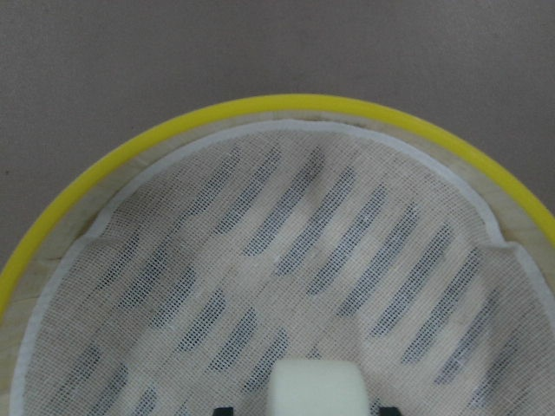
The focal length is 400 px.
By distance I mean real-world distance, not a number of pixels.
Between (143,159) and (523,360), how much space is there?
16.6 centimetres

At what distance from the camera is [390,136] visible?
16.0cm

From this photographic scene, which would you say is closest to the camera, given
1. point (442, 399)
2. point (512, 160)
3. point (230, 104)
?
point (230, 104)

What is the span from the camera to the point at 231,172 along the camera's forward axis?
16.9 centimetres

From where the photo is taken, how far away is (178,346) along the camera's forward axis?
0.171 meters

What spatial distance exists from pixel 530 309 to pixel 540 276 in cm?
1.4

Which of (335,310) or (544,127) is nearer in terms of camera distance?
(335,310)

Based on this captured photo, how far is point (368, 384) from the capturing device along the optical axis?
16.7 cm

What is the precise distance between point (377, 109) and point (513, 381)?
12.0 cm

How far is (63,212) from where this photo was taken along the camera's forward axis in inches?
5.55

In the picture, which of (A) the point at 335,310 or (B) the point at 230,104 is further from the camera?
(A) the point at 335,310

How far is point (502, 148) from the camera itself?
198 mm

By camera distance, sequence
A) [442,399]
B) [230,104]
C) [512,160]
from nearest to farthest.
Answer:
[230,104]
[442,399]
[512,160]

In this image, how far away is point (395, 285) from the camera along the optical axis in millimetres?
171

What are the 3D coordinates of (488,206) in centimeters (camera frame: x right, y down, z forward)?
(8.4, -0.1, 16.0)

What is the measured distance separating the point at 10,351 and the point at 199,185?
94 mm

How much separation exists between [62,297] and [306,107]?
121 mm

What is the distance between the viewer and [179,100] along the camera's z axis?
206mm

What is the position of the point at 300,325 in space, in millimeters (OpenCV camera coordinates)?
(10, 49, 170)

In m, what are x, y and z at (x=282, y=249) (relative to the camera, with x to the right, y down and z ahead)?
(0.002, 0.017, 0.174)

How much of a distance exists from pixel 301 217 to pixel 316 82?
75 millimetres

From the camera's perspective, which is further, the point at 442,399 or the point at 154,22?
the point at 154,22

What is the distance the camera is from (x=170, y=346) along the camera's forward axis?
6.74 inches
